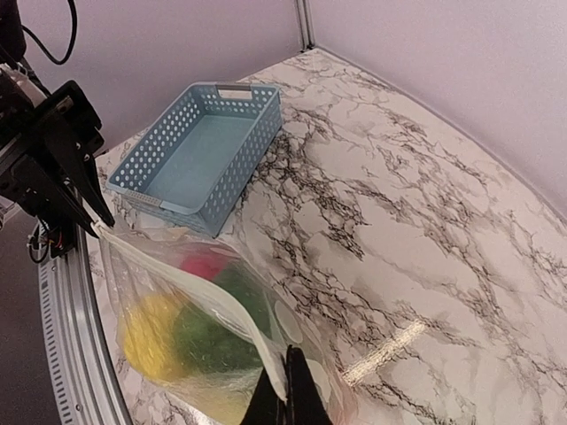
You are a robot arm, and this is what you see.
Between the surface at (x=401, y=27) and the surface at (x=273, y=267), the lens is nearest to the surface at (x=273, y=267).
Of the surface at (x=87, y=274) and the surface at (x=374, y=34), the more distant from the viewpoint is the surface at (x=374, y=34).
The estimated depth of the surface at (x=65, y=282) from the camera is 458 mm.
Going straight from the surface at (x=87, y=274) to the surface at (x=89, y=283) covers 21 mm.
